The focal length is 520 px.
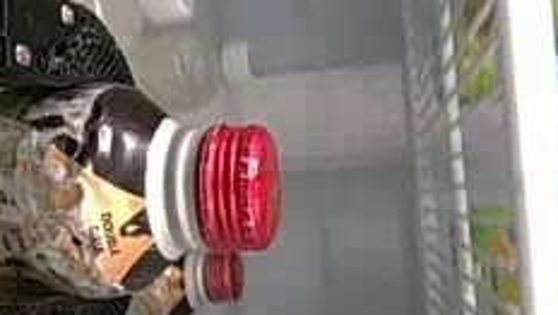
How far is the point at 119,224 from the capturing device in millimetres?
149

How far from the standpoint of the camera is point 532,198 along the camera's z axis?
15.0 cm

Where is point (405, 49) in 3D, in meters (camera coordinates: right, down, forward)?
(0.121, -0.103, 0.498)

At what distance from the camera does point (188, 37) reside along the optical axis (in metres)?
0.36

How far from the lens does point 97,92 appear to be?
6.20 inches

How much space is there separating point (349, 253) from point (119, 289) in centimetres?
36.9

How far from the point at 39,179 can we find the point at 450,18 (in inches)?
9.84

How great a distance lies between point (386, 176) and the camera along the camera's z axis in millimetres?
501

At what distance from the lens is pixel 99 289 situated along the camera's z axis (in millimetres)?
155

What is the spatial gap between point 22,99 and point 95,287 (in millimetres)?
59

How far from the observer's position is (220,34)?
54.6 cm

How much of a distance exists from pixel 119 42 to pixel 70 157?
4.47 inches

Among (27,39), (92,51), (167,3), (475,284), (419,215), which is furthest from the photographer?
(419,215)

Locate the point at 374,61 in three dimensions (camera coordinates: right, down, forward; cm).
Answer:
(9.3, -9.3, 50.9)

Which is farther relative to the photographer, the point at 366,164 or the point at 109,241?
the point at 366,164

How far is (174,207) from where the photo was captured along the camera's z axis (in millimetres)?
155

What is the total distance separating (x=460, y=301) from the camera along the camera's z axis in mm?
309

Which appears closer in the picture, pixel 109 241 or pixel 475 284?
pixel 109 241

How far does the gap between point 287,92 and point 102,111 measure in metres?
0.37

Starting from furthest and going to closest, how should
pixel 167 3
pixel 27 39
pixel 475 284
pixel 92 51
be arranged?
1. pixel 475 284
2. pixel 167 3
3. pixel 92 51
4. pixel 27 39

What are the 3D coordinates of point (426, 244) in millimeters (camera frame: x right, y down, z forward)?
(136, 80, 470)

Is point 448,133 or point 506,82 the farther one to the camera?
point 448,133

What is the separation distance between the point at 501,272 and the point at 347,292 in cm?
30.1
